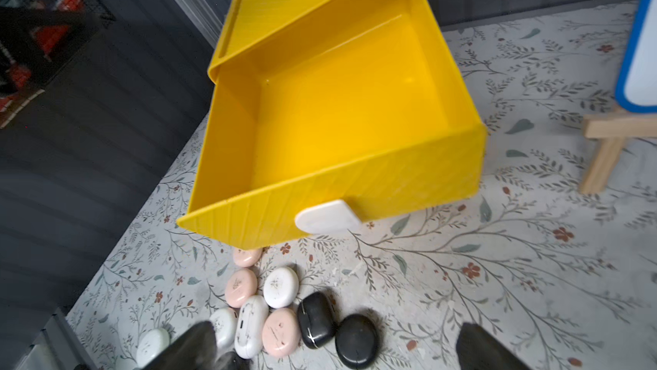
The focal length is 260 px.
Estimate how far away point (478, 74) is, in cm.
39.6
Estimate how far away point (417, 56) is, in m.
0.23
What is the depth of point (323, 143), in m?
0.23
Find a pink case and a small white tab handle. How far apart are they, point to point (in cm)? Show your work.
Pink case: pixel (282, 334), depth: about 30.5 cm
Small white tab handle: pixel (330, 217), depth: about 15.5 cm
Offset in the image plane: about 15.6 cm
Depth offset = 30.5 - 15.5 = 15.0 cm
Distance = sqrt(offset in the image plane^2 + depth offset^2) = sqrt(15.6^2 + 15.0^2) = 21.6 cm
